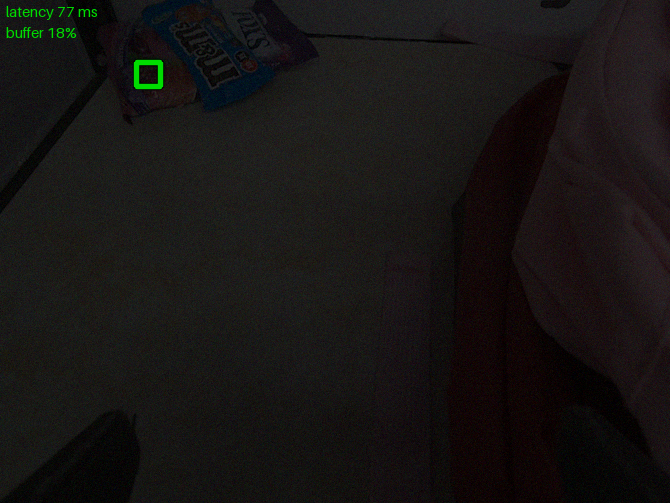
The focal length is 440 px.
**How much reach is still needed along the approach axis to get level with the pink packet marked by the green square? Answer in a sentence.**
Ignoring sideways offset, the pink packet marked by the green square is ahead of the fingertips along the gripper's pointing direction by 29.6 centimeters.

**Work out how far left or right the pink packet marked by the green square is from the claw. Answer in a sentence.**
The lateral move that lines the hand up with the pink packet marked by the green square is 15.1 centimeters left.

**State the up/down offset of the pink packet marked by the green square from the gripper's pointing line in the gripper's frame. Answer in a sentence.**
In the gripper frame, the vertical correction needed to align with the pink packet marked by the green square is 0.6 centimeters up.

